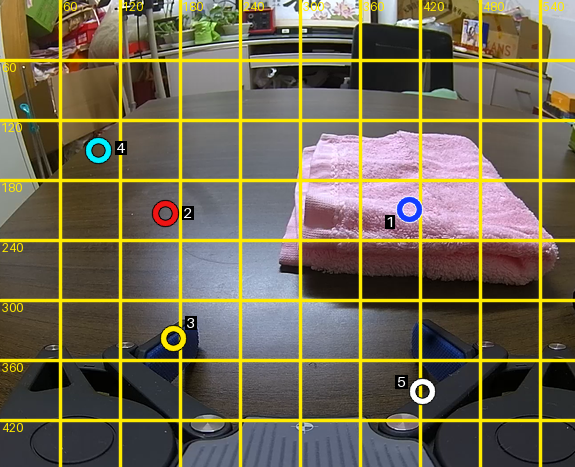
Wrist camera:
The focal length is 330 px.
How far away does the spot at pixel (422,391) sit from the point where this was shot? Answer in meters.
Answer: 0.121 m.
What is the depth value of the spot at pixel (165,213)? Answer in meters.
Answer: 0.241 m.
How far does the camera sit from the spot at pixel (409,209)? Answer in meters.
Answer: 0.181 m.
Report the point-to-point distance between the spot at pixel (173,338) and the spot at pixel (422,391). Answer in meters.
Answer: 0.104 m.
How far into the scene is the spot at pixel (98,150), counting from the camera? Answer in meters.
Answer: 0.379 m.
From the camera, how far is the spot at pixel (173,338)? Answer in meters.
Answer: 0.114 m.
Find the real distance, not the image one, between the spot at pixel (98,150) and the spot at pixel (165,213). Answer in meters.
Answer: 0.231 m.
